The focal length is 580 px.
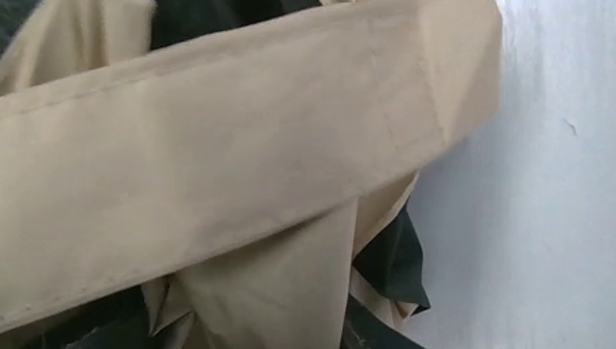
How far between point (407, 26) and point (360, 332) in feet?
0.171

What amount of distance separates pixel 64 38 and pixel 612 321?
0.493ft

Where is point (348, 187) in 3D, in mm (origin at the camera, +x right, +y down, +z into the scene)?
(6, 2, 97)

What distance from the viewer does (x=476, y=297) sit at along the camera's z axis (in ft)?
0.541

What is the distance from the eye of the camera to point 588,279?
6.26 inches

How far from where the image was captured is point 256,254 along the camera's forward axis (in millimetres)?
95

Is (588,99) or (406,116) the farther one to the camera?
(588,99)

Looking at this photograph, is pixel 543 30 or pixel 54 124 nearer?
pixel 54 124

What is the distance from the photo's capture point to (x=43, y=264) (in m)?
0.082

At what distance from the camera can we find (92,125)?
0.082 metres

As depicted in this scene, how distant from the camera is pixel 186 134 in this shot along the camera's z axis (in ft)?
0.283

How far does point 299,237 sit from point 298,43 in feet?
0.101

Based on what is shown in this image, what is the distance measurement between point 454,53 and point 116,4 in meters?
0.058

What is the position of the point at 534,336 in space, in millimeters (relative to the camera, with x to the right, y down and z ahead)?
(62, 45, 164)

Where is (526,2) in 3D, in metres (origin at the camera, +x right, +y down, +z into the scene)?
(0.052, -0.042, 0.151)

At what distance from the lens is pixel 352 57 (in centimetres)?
9.6

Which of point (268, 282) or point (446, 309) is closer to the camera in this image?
point (268, 282)

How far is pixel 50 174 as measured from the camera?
0.266 feet

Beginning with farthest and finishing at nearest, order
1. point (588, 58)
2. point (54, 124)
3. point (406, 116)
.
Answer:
point (588, 58), point (406, 116), point (54, 124)

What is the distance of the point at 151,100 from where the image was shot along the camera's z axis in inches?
3.31

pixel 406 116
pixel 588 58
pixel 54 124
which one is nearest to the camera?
pixel 54 124

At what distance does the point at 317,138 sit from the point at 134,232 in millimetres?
32
